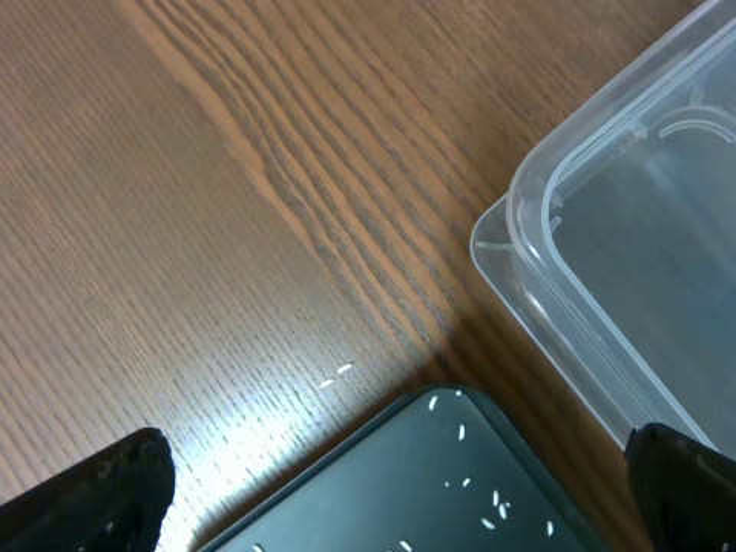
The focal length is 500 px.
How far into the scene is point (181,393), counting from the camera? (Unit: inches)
about 9.4 inches
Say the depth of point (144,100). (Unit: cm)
about 24.7 centimetres
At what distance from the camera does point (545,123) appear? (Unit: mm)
about 220 millimetres
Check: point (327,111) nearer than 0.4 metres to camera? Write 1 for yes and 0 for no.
1
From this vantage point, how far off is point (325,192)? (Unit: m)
about 0.233 metres
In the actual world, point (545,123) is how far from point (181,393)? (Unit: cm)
about 20.9 centimetres
